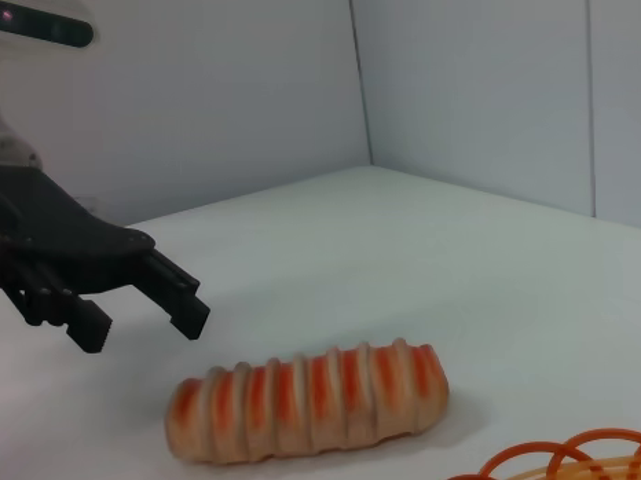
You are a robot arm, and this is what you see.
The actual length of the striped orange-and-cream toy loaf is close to 14.4 cm.
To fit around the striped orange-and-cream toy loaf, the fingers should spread 5.1 cm.
